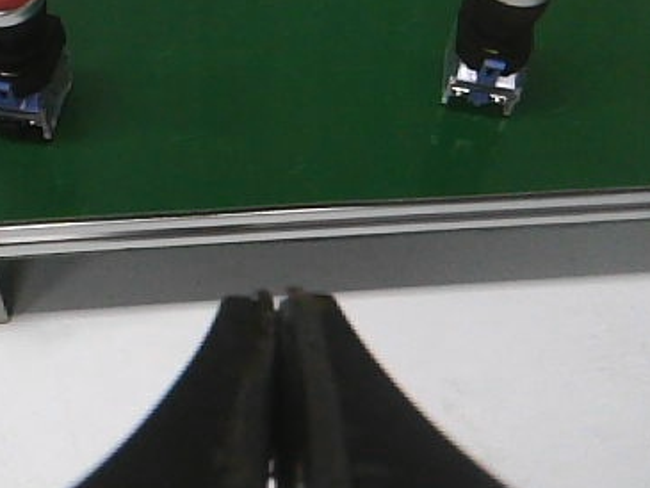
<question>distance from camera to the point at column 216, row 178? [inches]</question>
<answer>Maybe 12.9 inches.</answer>
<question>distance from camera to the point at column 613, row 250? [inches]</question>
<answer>Maybe 16.5 inches.</answer>
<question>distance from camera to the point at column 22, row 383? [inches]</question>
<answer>Maybe 13.8 inches.</answer>
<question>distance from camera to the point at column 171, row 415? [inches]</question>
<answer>Maybe 3.4 inches.</answer>
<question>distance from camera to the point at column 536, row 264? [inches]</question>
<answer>Maybe 16.1 inches.</answer>
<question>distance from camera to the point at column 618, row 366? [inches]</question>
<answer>Maybe 15.2 inches.</answer>
